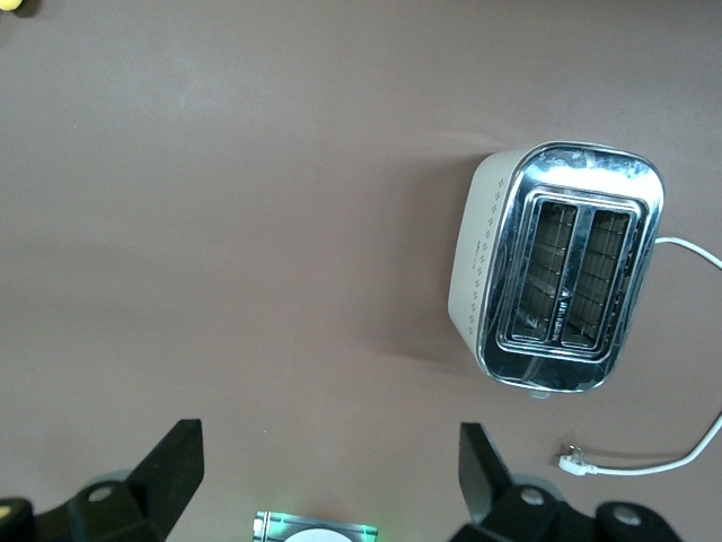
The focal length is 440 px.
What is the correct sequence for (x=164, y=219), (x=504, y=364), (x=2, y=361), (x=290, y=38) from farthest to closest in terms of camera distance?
1. (x=2, y=361)
2. (x=164, y=219)
3. (x=290, y=38)
4. (x=504, y=364)

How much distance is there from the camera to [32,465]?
67.1cm

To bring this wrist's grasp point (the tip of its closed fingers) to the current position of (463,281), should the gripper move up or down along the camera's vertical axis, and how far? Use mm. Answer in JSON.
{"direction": "up", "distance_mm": 49}

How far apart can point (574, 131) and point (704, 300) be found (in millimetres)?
312

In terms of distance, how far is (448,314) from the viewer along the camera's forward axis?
62.1 cm

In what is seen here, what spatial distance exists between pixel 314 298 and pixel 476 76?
363 millimetres

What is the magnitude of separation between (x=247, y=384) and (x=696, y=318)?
2.164 ft

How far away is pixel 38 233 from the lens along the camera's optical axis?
1.948 feet

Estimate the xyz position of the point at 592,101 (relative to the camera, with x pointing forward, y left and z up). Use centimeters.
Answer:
(56.1, -29.7, 22.3)

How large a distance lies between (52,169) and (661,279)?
0.850m

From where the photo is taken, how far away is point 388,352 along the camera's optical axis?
24.93 inches

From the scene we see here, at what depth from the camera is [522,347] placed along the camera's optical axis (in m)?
0.441

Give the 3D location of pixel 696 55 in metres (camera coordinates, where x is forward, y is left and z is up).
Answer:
(0.550, -0.422, 0.275)

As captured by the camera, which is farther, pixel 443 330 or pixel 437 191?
pixel 443 330

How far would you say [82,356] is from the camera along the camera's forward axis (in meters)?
0.633

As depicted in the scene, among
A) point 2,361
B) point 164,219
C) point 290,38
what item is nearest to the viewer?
point 290,38

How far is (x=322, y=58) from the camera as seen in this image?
0.549m

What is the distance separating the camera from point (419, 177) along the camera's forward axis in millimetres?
581

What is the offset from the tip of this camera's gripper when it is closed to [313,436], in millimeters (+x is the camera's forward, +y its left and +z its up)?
(498, 67, -189)

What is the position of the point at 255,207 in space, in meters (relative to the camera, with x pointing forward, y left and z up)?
(0.588, 0.146, 0.089)

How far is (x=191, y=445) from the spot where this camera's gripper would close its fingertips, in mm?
51

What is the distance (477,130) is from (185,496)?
544 mm

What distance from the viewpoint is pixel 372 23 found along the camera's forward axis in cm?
54.1

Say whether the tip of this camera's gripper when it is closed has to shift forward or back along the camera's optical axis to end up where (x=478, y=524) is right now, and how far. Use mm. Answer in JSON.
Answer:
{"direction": "back", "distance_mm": 74}

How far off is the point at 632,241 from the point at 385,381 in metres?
0.372

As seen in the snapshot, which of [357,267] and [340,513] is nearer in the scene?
[357,267]
